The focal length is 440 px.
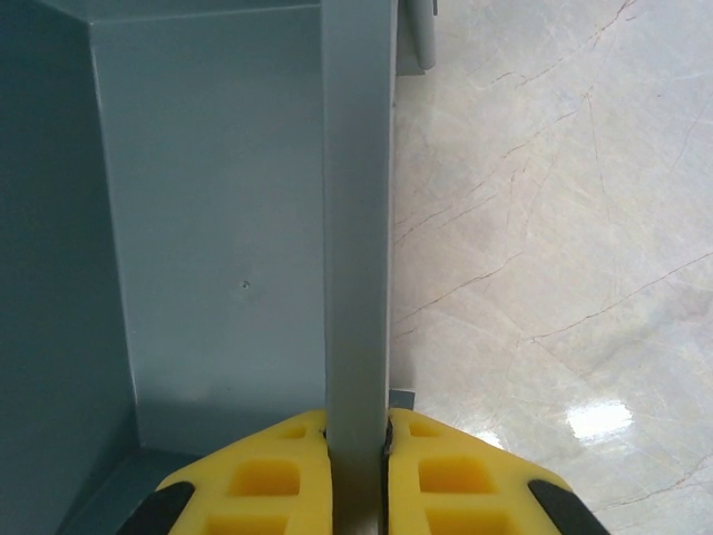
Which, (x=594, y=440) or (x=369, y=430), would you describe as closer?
(x=369, y=430)

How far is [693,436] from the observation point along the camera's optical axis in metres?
0.178

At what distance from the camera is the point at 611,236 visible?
167 millimetres

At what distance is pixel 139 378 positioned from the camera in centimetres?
21.4

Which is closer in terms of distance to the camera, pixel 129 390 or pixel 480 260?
pixel 480 260

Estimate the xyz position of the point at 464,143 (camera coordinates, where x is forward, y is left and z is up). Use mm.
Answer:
(169, -44, 49)

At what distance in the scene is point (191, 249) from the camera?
0.195m

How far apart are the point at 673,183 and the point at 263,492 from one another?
0.568 ft

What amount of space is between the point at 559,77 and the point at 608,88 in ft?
0.058

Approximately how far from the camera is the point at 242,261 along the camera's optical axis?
192 mm

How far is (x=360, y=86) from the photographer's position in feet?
0.205

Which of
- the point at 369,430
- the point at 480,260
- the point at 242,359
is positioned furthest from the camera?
the point at 242,359

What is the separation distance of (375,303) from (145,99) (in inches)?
6.63

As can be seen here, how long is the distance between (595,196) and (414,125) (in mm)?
74

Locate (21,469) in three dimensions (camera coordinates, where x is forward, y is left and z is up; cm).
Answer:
(15.9, 12.0, -7.3)

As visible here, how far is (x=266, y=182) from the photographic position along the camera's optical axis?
18.4 centimetres

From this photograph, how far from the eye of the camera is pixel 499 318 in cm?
18.1
